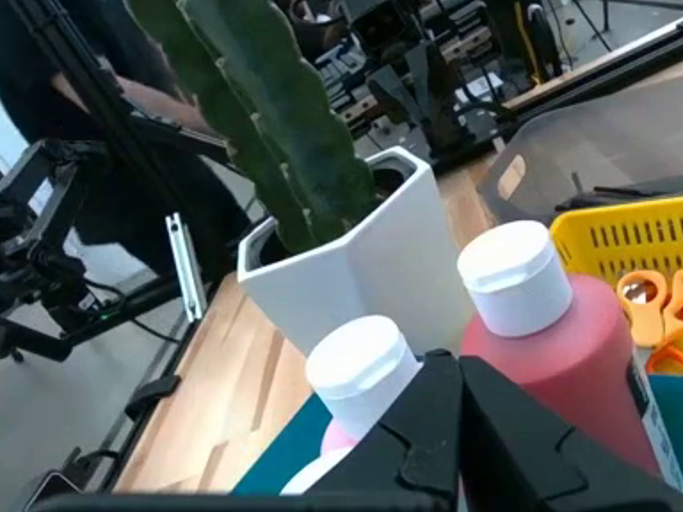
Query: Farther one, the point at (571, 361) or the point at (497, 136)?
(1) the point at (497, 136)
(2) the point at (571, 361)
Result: (1)
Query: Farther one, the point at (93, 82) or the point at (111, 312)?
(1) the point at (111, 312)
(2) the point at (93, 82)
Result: (1)
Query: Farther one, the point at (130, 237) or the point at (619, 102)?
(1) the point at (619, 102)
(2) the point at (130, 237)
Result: (2)
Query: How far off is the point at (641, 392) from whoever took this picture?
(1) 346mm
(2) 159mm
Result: (2)
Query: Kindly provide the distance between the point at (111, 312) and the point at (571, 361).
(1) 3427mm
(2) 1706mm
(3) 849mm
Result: (3)
